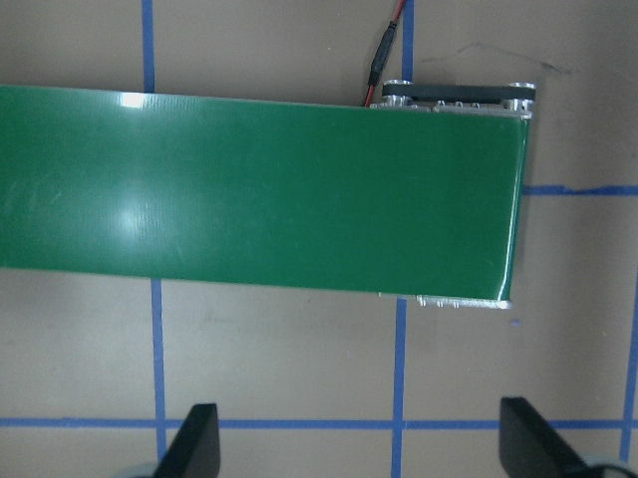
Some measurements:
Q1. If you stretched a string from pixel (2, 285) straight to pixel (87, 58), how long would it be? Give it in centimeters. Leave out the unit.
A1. 24.1

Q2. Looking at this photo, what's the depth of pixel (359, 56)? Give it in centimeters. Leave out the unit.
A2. 43.1

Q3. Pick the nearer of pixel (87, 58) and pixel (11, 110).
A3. pixel (11, 110)

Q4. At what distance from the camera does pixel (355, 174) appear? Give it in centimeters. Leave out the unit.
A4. 38.0

